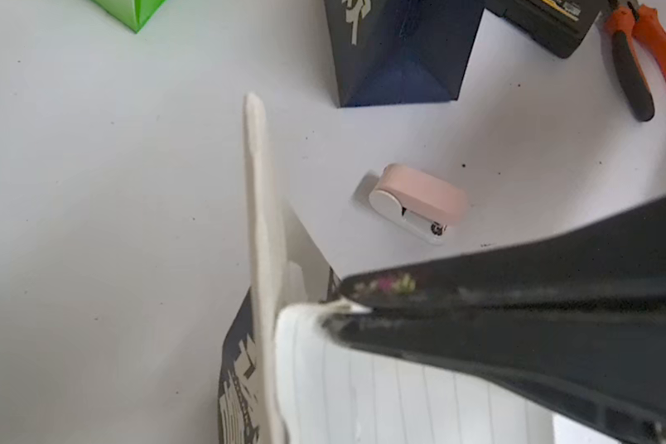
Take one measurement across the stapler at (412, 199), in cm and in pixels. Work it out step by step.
Real size ≈ 4.1 cm
Edges: (399, 227), (425, 172)
Apparent size = √((425 - 399)² + (227 - 172)²) = 61 px
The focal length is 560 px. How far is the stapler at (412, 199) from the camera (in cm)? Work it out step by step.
Depth = focal length × real size / apparent size = 560 × 4.1 / 61 = 37.6 cm
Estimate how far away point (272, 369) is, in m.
0.102
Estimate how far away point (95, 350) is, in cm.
34.5
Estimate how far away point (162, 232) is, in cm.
37.9
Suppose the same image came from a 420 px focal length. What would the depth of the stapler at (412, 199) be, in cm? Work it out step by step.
Depth = focal length × real size / apparent size = 420 × 4.1 / 61 = 28.2 cm
